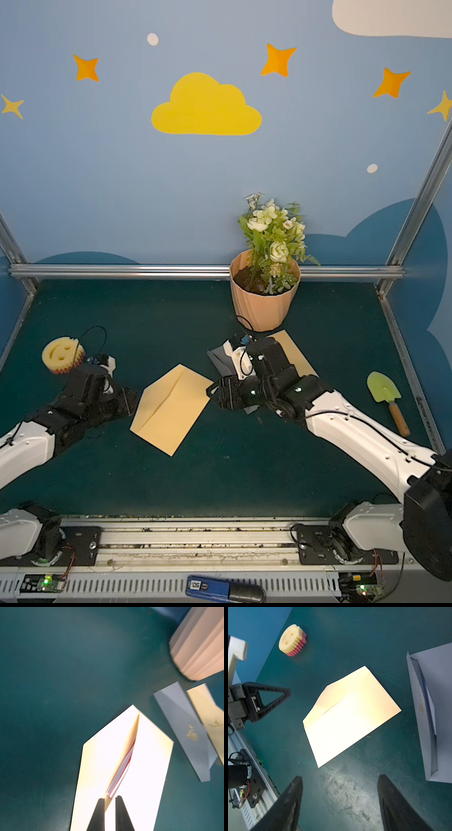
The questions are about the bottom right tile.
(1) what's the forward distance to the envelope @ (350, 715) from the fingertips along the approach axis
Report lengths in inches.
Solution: around 7.8in
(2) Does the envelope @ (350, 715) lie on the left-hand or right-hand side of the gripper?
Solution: right
